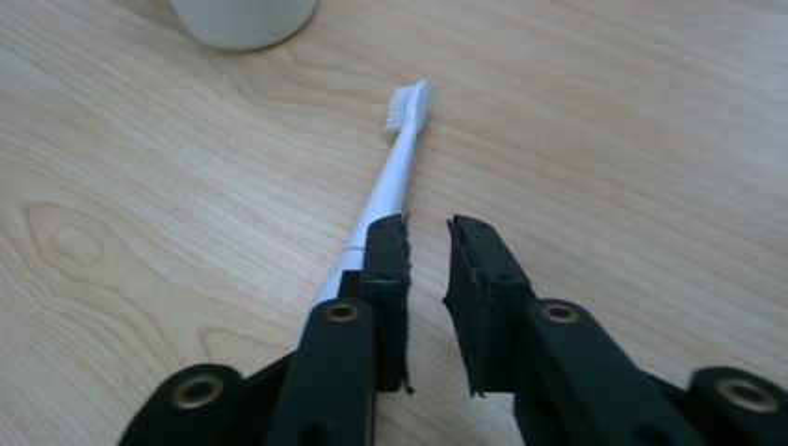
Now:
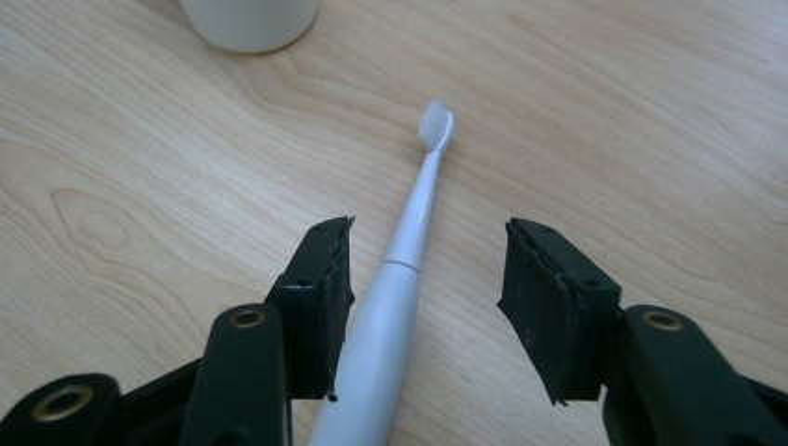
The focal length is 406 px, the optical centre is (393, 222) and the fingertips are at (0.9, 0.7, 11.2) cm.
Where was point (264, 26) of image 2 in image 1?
[260, 22]
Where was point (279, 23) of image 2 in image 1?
[276, 17]
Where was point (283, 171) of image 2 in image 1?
[279, 170]
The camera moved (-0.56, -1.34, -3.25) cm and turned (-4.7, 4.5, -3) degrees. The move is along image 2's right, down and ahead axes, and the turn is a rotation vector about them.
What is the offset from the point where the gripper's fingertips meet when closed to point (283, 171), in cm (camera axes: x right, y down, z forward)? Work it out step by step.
Match in image 1: (279, 170)
Lens distortion: small
Corrected for the turn = (279, 170) rotated by (4.7, -4.5, 3) degrees = (246, 127)
Parallax in y = 127 - 171 = -44 px
Pixels from centre = 127 - 222 = -95 px
Depth = (focal length * move down - pixels from centre * move ahead) / parallax = (406 * (-1.34) - (-95) * (-3.25)) / (-44) = (-544.04 - 308.75) / (-44) = -852.79 / (-44) = 19.4 cm
Right of the camera = (x - centre x) * depth / focal length = (283 - 393) * 19.4 / 406 = -5.3 cm
Down from the camera = (y - centre y) * depth / focal length = (171 - 222) * 19.4 / 406 = -2.4 cm
Offset = (right, down, depth) - fingertips = (-5.3, -2.4, 19.4) - (0.9, 0.7, 11.2) = (-6.2, -3.1, 8.2) cm
Between the fingers? no
